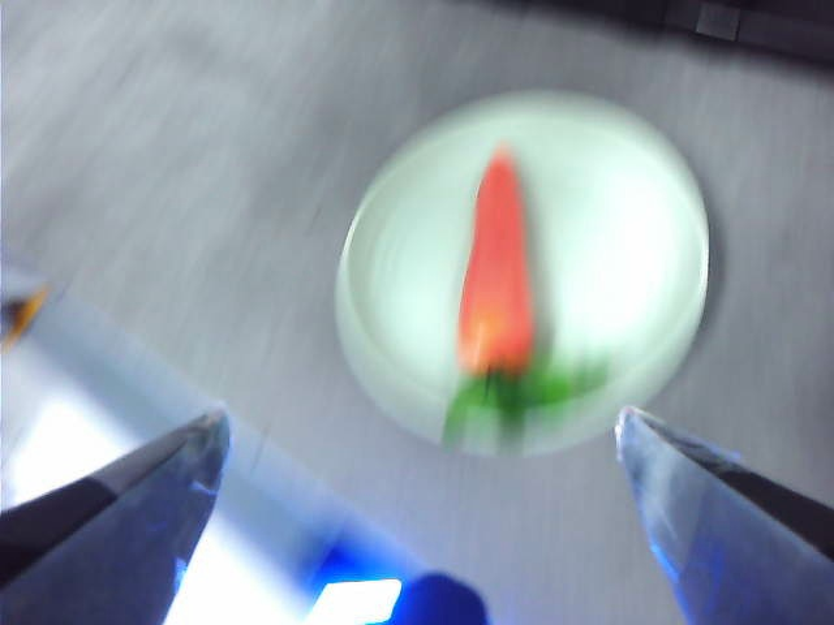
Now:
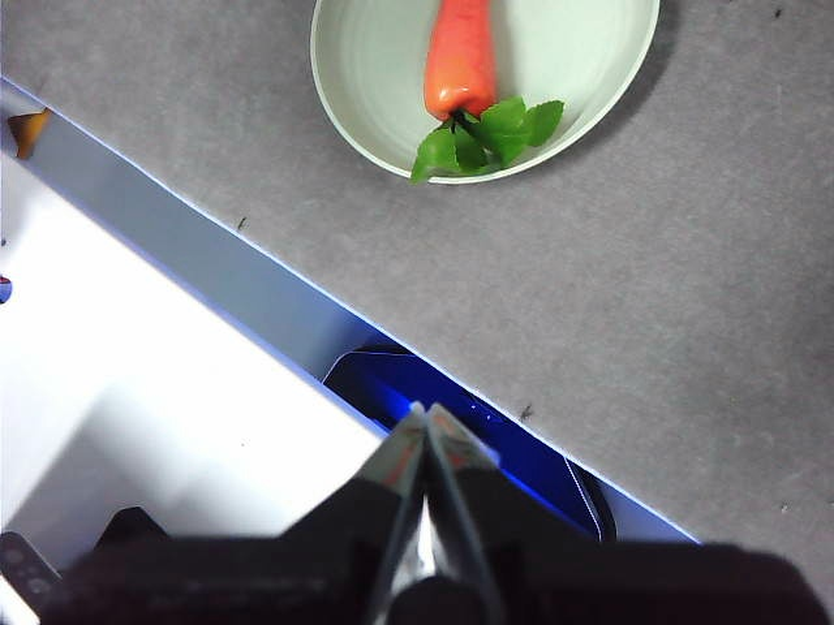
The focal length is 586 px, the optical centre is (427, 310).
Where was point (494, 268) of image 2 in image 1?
[535, 534]
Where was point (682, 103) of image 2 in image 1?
[737, 361]
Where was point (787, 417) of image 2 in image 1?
out of view
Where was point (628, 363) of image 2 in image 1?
out of view
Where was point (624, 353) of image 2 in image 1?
out of view
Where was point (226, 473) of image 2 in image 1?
out of view
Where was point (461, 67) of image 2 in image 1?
[496, 320]
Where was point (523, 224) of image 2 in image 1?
[566, 483]
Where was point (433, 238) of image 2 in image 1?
[465, 490]
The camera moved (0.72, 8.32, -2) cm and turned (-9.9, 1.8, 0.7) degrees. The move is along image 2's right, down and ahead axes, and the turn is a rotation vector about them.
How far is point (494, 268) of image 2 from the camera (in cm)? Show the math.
In image 1: (535, 534)
Lens distortion: small
Corrected for the turn = (535, 534) rotated by (9.9, -1.8, -0.7) degrees = (513, 422)
Parallax in y = 422 - 268 = 154 px
Pixels from centre = 422 - 310 = 112 px
Depth = (focal length · move down - pixels from centre · move ahead) / parallax = (586 · 8.32 - 112 · (-2)) / 154 = (4875.52 - (-224)) / 154 = 5099.52 / 154 = 33.1 cm
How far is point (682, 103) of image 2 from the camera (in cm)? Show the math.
In image 1: (737, 361)
Lens distortion: small
Corrected for the turn = (737, 361) rotated by (9.9, -1.8, -0.7) degrees = (714, 256)
Parallax in y = 256 - 103 = 153 px
Pixels from centre = 256 - 310 = -54 px
Depth = (focal length · move down - pixels from centre · move ahead) / parallax = (586 · 8.32 - (-54) · (-2)) / 153 = (4875.52 - 108) / 153 = 4767.52 / 153 = 31.2 cm
